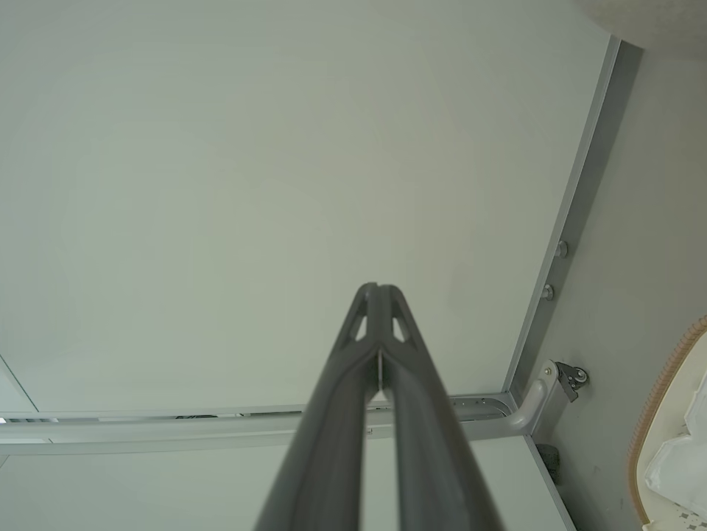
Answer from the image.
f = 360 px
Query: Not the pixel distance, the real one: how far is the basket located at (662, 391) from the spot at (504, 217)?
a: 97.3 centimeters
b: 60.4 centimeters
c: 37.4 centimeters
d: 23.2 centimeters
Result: c
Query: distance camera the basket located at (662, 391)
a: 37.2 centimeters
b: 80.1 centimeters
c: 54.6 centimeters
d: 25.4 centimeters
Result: a
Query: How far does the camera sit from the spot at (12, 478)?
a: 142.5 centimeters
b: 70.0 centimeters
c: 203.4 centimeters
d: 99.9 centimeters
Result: b
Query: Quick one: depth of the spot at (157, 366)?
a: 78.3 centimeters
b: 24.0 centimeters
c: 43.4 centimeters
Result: a
